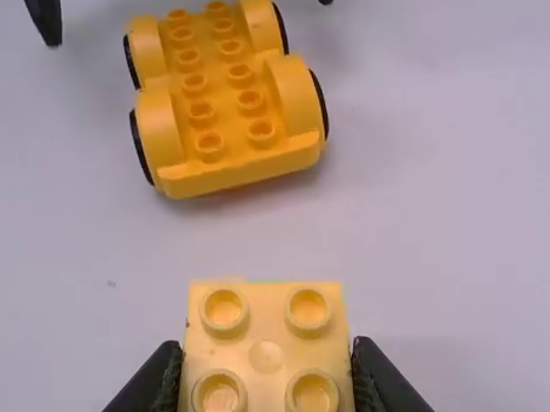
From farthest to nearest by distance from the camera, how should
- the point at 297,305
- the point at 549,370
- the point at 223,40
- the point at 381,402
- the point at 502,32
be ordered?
1. the point at 502,32
2. the point at 223,40
3. the point at 549,370
4. the point at 297,305
5. the point at 381,402

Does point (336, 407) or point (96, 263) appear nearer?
point (336, 407)

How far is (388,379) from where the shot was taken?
0.075 metres

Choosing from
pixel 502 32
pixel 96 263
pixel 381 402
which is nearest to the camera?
pixel 381 402

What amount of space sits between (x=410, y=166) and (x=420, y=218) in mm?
22

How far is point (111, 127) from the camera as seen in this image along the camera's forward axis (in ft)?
0.617

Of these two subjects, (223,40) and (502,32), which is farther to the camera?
(502,32)

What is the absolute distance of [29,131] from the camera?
192 mm

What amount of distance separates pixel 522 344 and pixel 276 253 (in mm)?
70

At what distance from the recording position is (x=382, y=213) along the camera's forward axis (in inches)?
5.92

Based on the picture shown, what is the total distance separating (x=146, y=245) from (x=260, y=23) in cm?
9.1

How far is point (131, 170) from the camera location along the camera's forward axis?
17.2cm

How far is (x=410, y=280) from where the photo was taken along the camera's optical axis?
13.5 centimetres

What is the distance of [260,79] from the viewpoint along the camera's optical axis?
0.164m

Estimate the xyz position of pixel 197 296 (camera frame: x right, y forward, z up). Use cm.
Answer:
(-1.6, 9.7, -1.8)

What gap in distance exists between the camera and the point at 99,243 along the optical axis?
15.2 cm

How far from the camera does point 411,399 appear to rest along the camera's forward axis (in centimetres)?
6.9

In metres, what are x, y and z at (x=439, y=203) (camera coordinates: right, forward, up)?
(0.052, 0.151, 0.001)

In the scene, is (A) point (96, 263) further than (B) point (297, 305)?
Yes

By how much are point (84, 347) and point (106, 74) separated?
13.0cm

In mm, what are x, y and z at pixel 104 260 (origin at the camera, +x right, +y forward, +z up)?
(-53, 148, -17)

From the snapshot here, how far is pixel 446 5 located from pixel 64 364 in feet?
0.713
